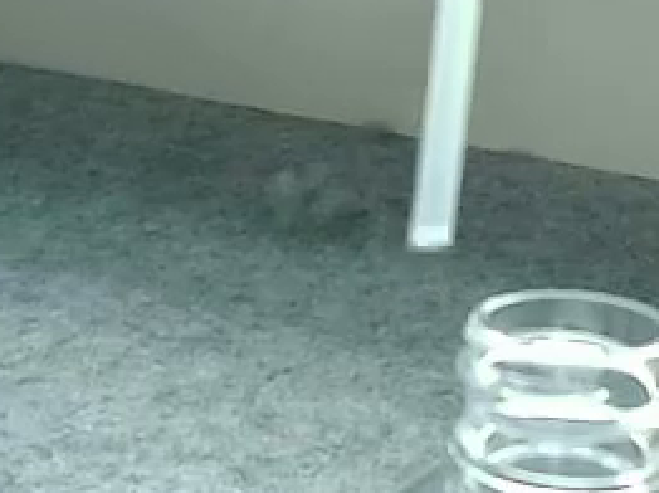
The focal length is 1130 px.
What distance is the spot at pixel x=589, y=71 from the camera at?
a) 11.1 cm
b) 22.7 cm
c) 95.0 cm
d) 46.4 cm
d)
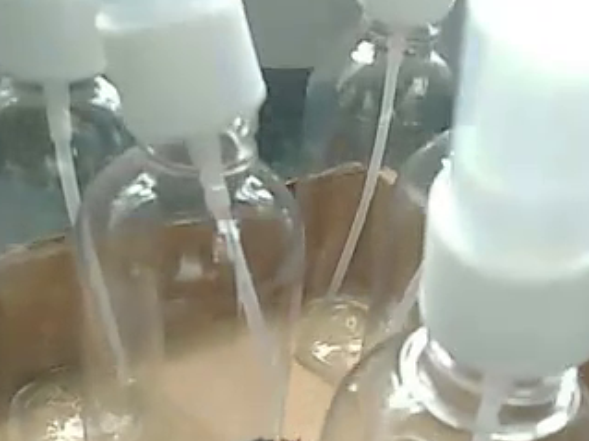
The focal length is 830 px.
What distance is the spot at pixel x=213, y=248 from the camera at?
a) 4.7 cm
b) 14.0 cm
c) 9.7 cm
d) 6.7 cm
b)
